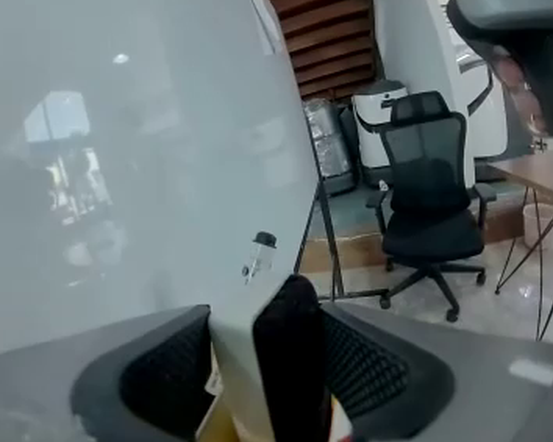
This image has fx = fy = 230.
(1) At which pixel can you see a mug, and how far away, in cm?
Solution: I can't tell, because I don't see any mug.
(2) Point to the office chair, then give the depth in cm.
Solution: (435,210), 129.3 cm
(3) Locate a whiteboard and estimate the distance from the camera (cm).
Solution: (94,77), 10.3 cm
